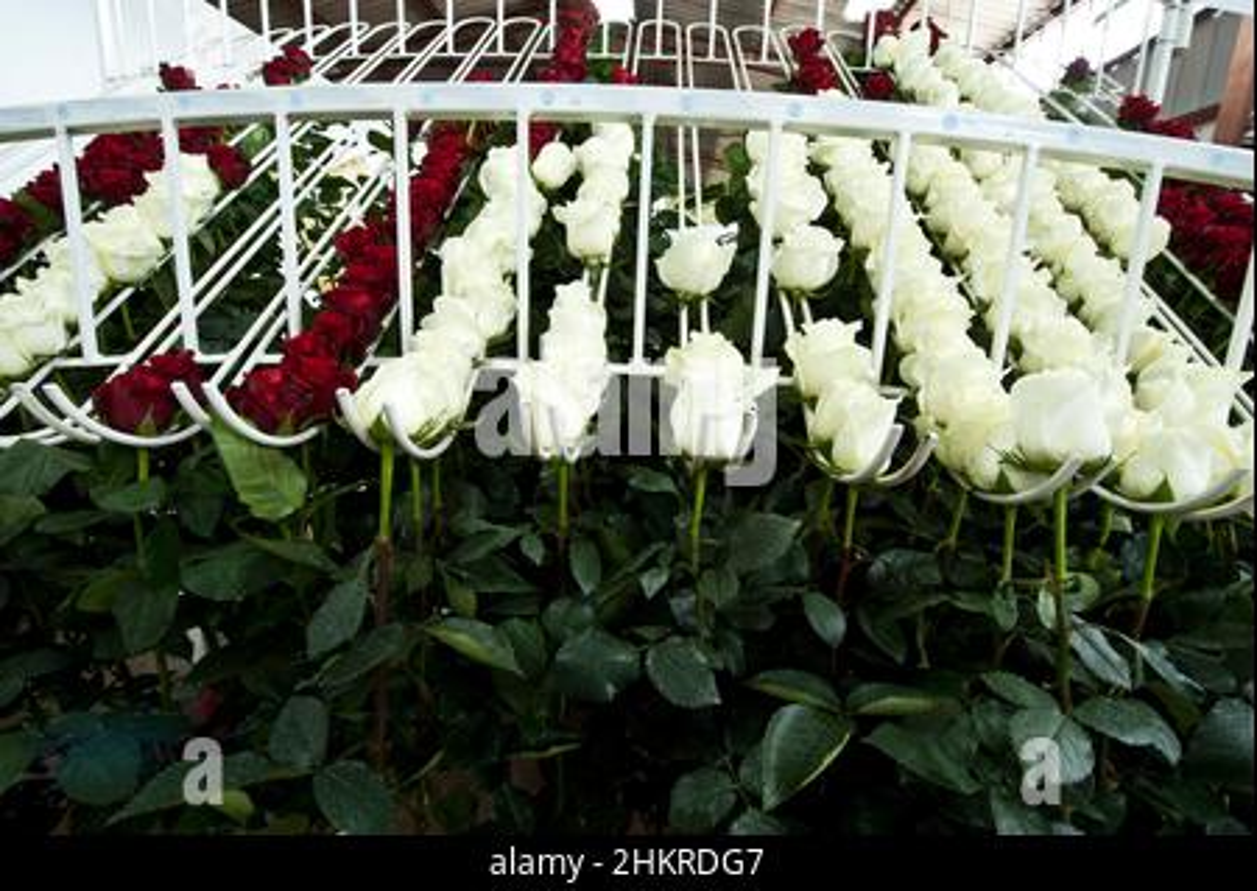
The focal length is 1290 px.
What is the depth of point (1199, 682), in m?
0.671
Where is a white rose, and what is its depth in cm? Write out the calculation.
Location: (710, 398)
Endpoints: (710, 459), (713, 336)
Size in pixels = sqrt((713 - 710)^2 + (459 - 336)^2) = 123 px
Real size ≈ 6.4 cm
Distance from the camera = focal length * real size / size in pixels = 1290 * 6.4 / 123 = 67.1 cm
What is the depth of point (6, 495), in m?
0.732
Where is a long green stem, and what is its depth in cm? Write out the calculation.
Location: (1060, 596)
Endpoints: (1062, 487), (1065, 713)
Size in pixels = sqrt((1065 - 1062)^2 + (713 - 487)^2) = 226 px
Real size ≈ 11.6 cm
Distance from the camera = focal length * real size / size in pixels = 1290 * 11.6 / 226 = 66.2 cm
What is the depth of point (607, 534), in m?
0.751
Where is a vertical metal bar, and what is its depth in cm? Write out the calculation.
Location: (643, 236)
Endpoints: (635, 364), (649, 113)
Size in pixels = sqrt((649 - 635)^2 + (364 - 113)^2) = 251 px
Real size ≈ 15.8 cm
Distance from the camera = focal length * real size / size in pixels = 1290 * 15.8 / 251 = 81.2 cm
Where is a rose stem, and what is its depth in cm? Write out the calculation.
Location: (384, 596)
Endpoints: (378, 769), (386, 442)
Size in pixels = sqrt((386 - 378)^2 + (769 - 442)^2) = 327 px
Real size ≈ 17.2 cm
Distance from the camera = focal length * real size / size in pixels = 1290 * 17.2 / 327 = 67.9 cm
